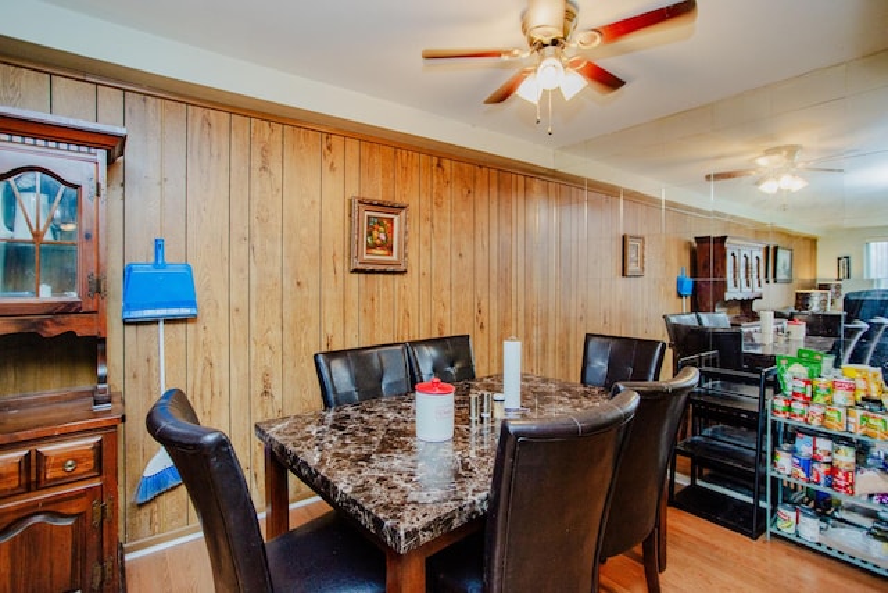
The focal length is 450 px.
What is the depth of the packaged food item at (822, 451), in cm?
210.0
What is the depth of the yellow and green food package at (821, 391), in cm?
211.7
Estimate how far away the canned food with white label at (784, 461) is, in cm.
222.3
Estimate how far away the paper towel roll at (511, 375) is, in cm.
181.6
